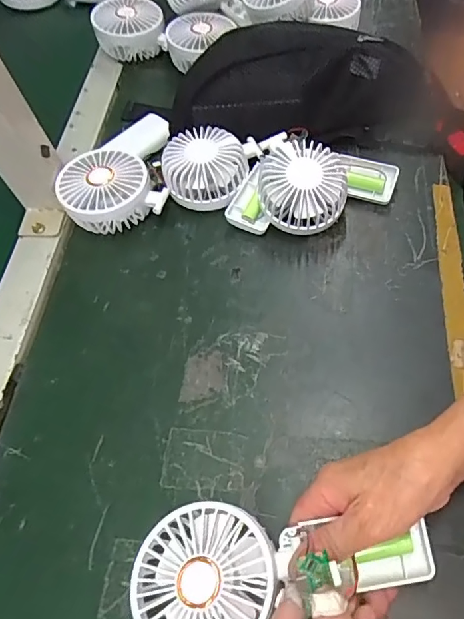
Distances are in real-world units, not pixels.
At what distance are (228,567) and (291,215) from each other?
297 millimetres

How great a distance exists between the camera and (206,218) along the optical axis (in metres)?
0.488

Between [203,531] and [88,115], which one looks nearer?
[203,531]

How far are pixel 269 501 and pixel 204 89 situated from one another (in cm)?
40.9

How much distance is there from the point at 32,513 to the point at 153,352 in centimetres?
14.7

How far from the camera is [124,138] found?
0.564 metres

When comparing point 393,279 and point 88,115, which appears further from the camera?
point 88,115

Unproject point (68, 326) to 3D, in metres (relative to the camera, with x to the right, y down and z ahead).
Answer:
(-0.145, 0.016, 0.455)

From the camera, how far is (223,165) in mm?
472

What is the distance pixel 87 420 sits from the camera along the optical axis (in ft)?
1.330

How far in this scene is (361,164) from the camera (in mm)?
468

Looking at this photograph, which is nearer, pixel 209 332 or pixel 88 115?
pixel 209 332

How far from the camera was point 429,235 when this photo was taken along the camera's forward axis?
1.421ft

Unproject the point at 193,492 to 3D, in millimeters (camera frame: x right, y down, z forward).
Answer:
(-26, 137, 357)

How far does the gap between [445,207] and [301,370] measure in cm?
22.5

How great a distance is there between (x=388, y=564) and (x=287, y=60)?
18.35 inches

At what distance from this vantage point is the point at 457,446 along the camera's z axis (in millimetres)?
265

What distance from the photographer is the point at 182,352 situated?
41.9 cm

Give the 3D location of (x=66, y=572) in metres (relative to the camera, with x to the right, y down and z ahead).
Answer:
(-0.112, 0.184, 0.348)

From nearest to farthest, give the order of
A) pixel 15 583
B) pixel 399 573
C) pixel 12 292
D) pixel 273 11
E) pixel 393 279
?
1. pixel 399 573
2. pixel 15 583
3. pixel 393 279
4. pixel 12 292
5. pixel 273 11

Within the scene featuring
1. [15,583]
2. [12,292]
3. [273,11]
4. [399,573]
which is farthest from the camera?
[273,11]

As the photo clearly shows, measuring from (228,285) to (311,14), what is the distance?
377mm

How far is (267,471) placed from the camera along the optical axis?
1.162 ft
